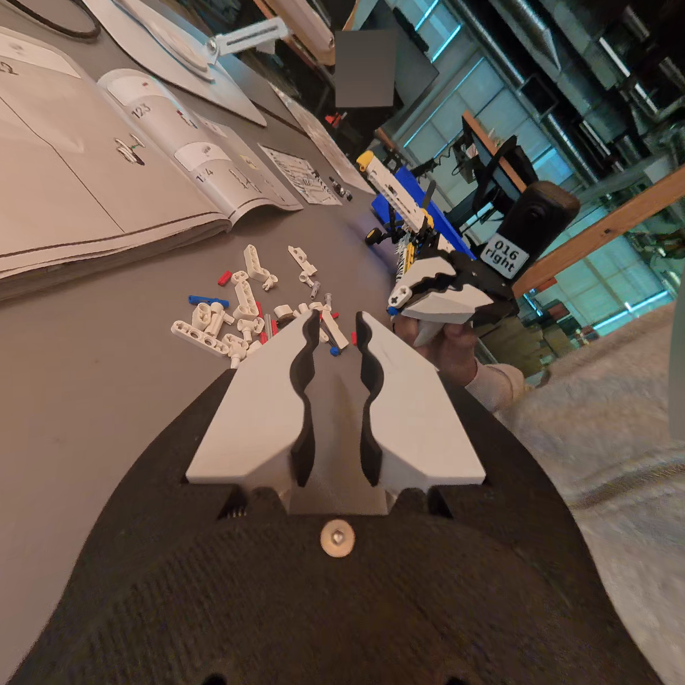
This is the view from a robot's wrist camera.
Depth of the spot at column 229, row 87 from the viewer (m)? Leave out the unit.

0.428

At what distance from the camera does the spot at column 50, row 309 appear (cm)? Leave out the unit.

12.1

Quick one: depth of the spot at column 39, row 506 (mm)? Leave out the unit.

90

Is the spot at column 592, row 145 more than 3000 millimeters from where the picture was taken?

yes

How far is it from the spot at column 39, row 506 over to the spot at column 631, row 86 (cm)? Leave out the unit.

524.7

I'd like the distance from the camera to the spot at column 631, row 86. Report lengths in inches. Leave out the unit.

122.6

